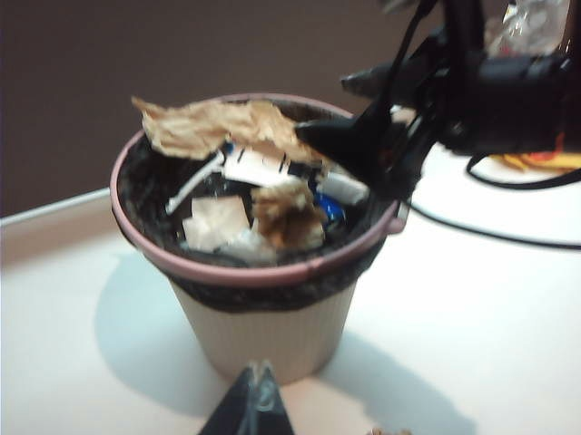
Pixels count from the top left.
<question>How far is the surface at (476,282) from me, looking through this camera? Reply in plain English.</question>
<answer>The range from the camera to the surface at (476,282) is 0.597 m.</answer>
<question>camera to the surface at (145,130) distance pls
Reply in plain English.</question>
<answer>As far as I can tell, the surface at (145,130) is 0.384 m from the camera.</answer>
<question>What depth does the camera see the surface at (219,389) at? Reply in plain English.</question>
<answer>The camera's distance to the surface at (219,389) comes out to 0.486 m.</answer>
